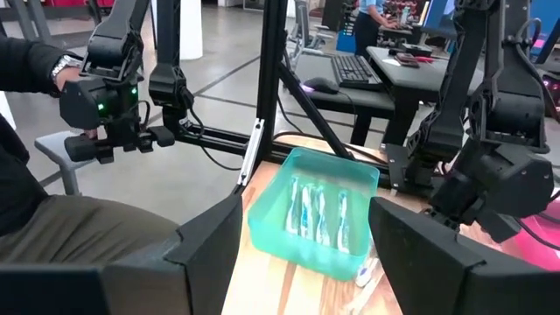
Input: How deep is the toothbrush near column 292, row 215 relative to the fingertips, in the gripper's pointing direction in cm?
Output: 35.6 cm
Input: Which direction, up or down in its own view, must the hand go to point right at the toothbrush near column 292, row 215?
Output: down
